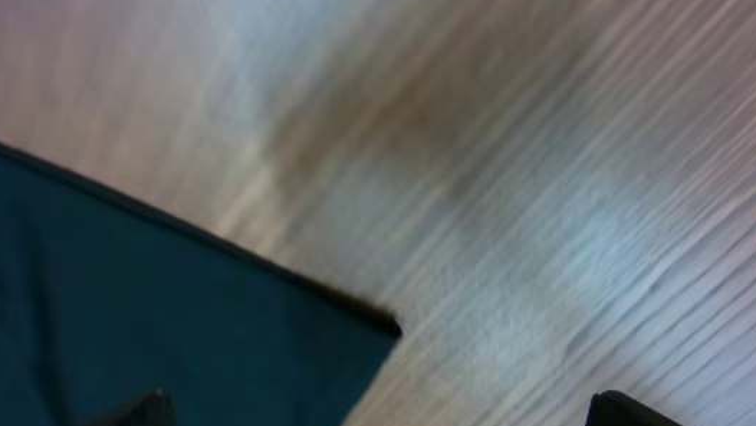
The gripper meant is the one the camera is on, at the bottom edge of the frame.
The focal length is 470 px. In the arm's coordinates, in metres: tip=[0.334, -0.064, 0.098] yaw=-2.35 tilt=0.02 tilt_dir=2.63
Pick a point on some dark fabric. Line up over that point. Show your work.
Dark fabric: pixel (94, 304)
Spot straight below the gripper: (379, 215)
Offset right in the image ~ -0.132 m
Offset up in the image ~ -0.044 m
Image right, in the arm's axes = (cos(yaw), sin(yaw)) = (cos(-2.35), sin(-2.35)) = (-0.703, -0.711)
Image up, in the arm's axes = (-sin(yaw), cos(yaw)) = (0.711, -0.703)
Move = offset right * image right + offset up * image up = -0.132 * (-0.703, -0.711) + (-0.044) * (0.711, -0.703) = (0.062, 0.125) m
New position = tip + move = (0.334, -0.064) + (0.062, 0.125) = (0.396, 0.061) m
Length of the move = sqrt(0.062**2 + 0.125**2) = 0.140 m
Lined up before the move (within 0.02 m)? 0.140 >= 0.02, so no
